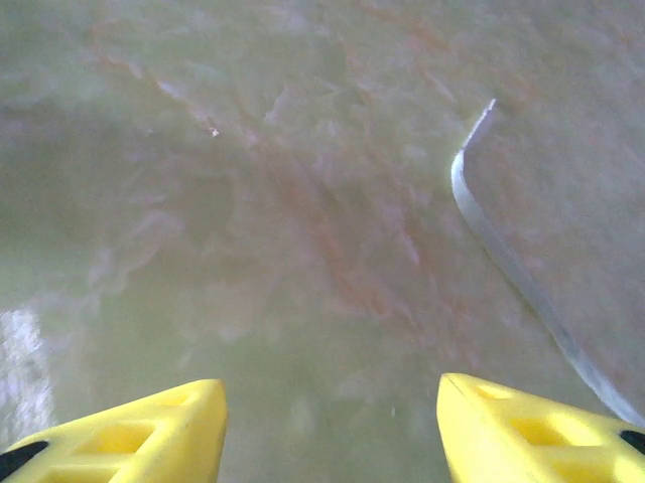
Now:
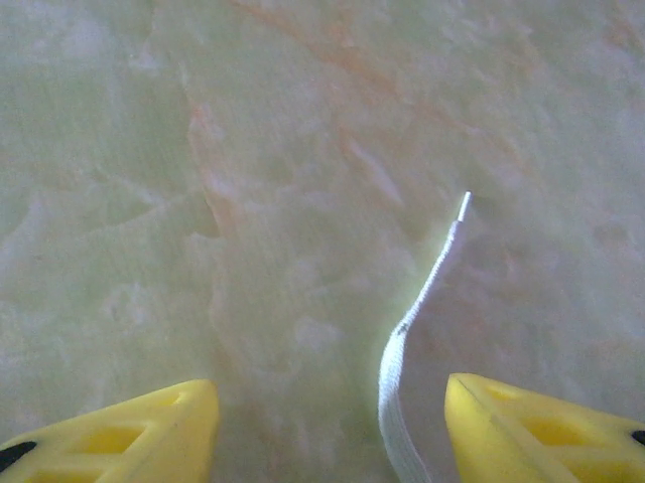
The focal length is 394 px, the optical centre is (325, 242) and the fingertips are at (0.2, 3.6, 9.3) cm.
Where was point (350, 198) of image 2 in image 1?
[427, 96]
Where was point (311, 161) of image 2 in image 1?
[405, 78]
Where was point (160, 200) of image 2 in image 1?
[336, 88]
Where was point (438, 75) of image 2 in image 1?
[473, 41]
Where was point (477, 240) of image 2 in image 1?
[500, 123]
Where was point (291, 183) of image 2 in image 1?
[397, 87]
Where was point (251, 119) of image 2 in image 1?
[374, 58]
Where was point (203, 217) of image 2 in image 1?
[356, 98]
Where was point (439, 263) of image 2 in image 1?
[477, 129]
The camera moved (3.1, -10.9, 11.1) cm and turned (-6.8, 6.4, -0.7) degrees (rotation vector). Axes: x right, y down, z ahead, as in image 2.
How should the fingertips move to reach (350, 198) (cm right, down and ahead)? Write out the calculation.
Match in image 1: (427, 96)
Lens distortion: small
Without the rotation = (427, 96) rotated by (6.8, -6.4, 0.7) degrees = (387, 45)
Shift in y = 45 - 198 = -153 px
Pixels from centre = 45 - 242 = -197 px
Depth = (focal length * move down - pixels from centre * move ahead) / shift = (394 * (-10.9) - (-197) * 11.1) / (-153) = (-4294.6 - (-2186.7)) / (-153) = -2107.9 / (-153) = 13.8 cm
Right of the camera = (x - centre x) * depth / focal length = (350 - 325) * 13.8 / 394 = 0.9 cm
Down from the camera = (y - centre y) * depth / focal length = (198 - 242) * 13.8 / 394 = -1.5 cm
Offset = (right, down, depth) - fingertips = (0.9, -1.5, 13.8) - (0.2, 3.6, 9.3) = (0.7, -5.1, 4.5) cm
Between the fingers? no
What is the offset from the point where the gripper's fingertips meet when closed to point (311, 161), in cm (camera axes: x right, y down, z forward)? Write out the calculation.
Match in image 1: (405, 78)
Lens distortion: small
Without the rotation = (405, 78) rotated by (6.8, -6.4, 0.7) degrees = (366, 24)
Shift in y = 24 - 161 = -137 px
Pixels from centre = 24 - 242 = -218 px
Depth = (focal length * move down - pixels from centre * move ahead) / shift = (394 * (-10.9) - (-218) * 11.1) / (-137) = (-4294.6 - (-2419.8)) / (-137) = -1874.8 / (-137) = 13.7 cm
Right of the camera = (x - centre x) * depth / focal length = (311 - 325) * 13.7 / 394 = -0.5 cm
Down from the camera = (y - centre y) * depth / focal length = (161 - 242) * 13.7 / 394 = -2.8 cm
Offset = (right, down, depth) - fingertips = (-0.5, -2.8, 13.7) - (0.2, 3.6, 9.3) = (-0.7, -6.4, 4.4) cm
Between the fingers? no
